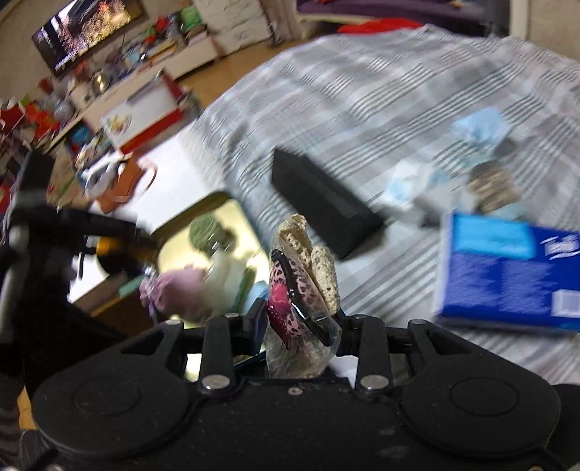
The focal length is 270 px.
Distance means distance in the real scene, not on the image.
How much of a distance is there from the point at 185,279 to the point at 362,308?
25.2 centimetres

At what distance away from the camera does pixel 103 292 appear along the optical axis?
52.0 centimetres

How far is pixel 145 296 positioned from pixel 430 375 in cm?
40.0

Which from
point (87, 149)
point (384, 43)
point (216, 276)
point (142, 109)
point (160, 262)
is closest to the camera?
point (216, 276)

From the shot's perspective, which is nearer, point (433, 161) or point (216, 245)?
point (433, 161)

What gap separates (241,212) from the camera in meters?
0.429

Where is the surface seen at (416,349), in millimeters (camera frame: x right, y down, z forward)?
(37, 34, 73)

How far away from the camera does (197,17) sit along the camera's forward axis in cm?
178.9

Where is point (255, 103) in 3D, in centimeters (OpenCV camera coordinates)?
(-8.9, -28.4, 51.6)

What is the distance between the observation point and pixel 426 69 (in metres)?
0.401

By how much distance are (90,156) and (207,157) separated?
732 millimetres

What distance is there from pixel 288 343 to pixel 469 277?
0.152 metres

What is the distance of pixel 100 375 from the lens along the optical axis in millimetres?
48

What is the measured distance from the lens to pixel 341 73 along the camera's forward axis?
46.8cm

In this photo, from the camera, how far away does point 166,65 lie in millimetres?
1857

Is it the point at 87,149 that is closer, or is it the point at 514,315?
the point at 514,315

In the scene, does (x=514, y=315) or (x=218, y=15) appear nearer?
(x=514, y=315)

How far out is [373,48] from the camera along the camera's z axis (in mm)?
527

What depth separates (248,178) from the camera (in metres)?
0.423

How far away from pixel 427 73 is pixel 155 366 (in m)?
0.562

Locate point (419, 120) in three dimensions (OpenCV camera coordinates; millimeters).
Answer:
(197, -190, 376)

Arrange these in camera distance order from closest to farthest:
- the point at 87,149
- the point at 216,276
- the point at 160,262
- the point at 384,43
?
1. the point at 216,276
2. the point at 160,262
3. the point at 384,43
4. the point at 87,149

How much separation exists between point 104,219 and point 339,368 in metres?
0.272
